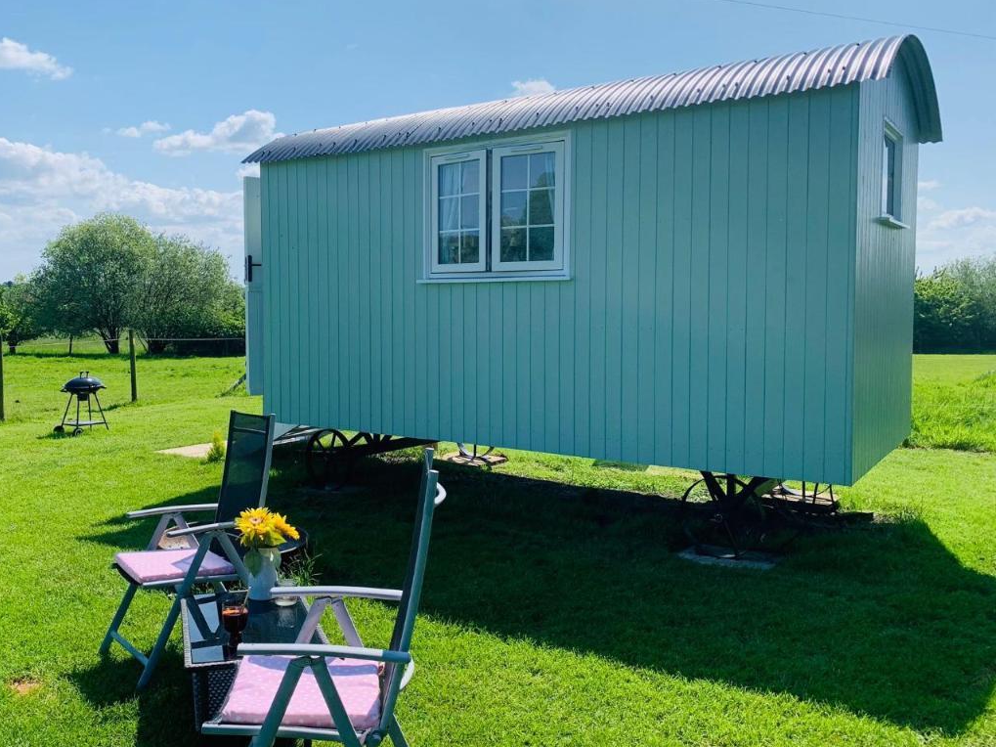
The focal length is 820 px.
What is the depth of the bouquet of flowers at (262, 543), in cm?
337.1
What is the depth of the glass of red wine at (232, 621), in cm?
315.0
